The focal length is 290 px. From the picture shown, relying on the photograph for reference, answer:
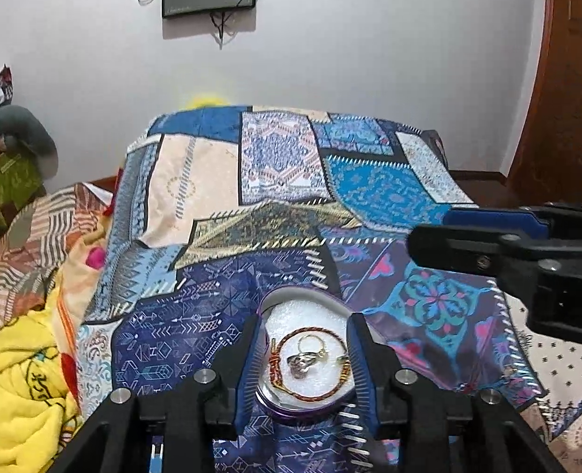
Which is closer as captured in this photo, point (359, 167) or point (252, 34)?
point (359, 167)

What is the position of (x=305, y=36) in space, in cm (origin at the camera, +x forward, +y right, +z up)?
(110.2, 5.1, 93.0)

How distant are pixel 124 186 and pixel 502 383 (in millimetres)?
621

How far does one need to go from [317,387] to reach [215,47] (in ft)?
4.44

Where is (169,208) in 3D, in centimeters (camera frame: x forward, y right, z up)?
(44.4, -20.1, 4.7)

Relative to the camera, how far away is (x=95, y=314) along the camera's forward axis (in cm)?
26.8

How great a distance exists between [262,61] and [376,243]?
119.7 centimetres

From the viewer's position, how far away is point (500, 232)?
3.34 inches

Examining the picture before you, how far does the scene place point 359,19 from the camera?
1.07 m

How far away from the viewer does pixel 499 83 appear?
4.382ft

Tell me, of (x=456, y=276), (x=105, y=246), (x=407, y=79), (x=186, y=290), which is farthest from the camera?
(x=407, y=79)

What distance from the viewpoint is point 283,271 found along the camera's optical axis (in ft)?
0.87

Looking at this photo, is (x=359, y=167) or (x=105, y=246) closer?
(x=105, y=246)

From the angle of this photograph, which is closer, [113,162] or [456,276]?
[456,276]

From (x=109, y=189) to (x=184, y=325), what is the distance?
73.1cm

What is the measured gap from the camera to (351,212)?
41.8 cm

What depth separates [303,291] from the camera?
8.93 inches

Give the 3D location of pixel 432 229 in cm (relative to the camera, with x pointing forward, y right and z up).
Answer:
(11.0, 5.9, 0.4)

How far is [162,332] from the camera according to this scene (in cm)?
21.5

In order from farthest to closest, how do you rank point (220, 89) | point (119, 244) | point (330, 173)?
point (220, 89) → point (330, 173) → point (119, 244)

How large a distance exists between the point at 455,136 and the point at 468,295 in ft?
5.73

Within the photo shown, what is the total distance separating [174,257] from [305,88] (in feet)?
4.04

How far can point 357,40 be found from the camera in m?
1.14
